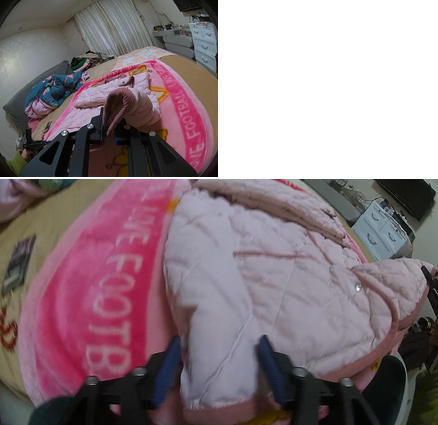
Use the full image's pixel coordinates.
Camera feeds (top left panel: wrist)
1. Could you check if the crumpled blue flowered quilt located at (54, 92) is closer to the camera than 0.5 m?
no
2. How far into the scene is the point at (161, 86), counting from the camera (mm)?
376 mm
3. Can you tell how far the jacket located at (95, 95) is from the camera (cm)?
50.5 cm
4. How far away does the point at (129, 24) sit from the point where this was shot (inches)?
80.4 in
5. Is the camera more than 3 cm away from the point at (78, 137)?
yes
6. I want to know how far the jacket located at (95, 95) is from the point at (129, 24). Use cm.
274.0 cm
